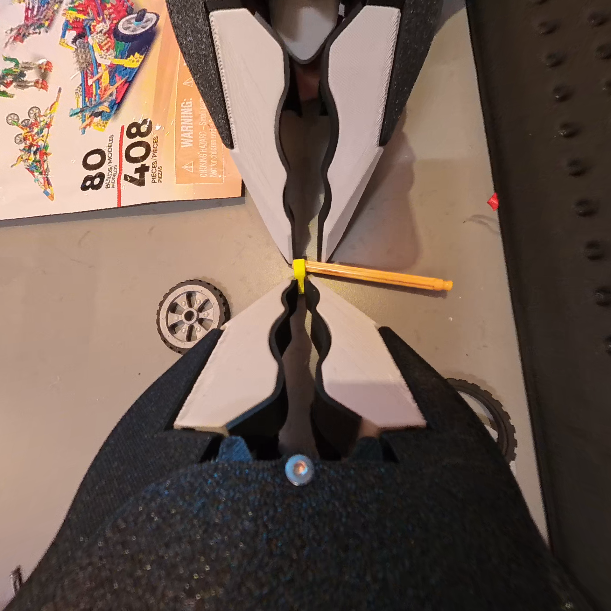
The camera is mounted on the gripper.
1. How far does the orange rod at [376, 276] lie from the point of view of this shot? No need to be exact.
5 inches
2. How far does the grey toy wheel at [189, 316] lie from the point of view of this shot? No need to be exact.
6 inches
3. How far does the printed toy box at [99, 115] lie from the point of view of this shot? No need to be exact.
7 inches
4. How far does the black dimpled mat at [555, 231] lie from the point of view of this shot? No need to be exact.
5 inches
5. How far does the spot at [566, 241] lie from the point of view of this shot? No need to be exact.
5 inches
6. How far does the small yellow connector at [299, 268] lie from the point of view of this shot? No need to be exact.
6 inches
